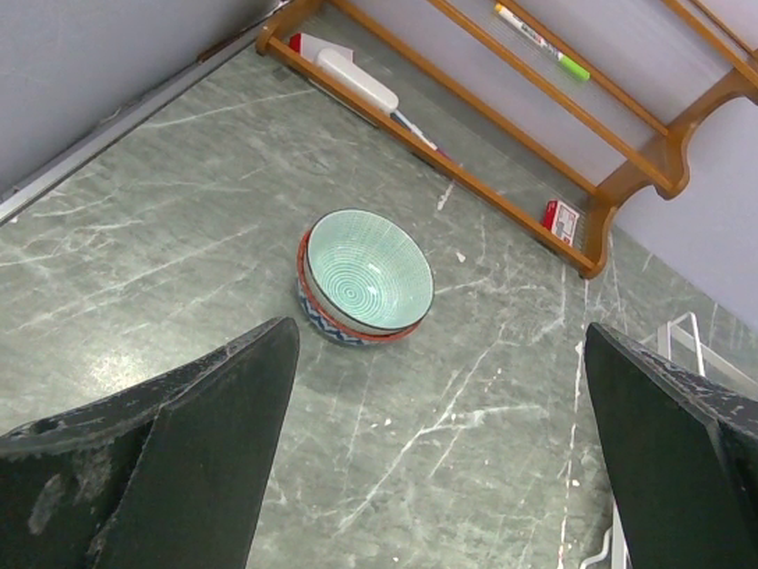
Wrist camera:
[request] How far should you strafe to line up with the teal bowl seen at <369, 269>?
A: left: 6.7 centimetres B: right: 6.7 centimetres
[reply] A: left: 6.7 centimetres
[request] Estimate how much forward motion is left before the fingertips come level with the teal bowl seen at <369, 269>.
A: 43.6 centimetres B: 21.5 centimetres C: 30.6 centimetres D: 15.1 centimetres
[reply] B: 21.5 centimetres
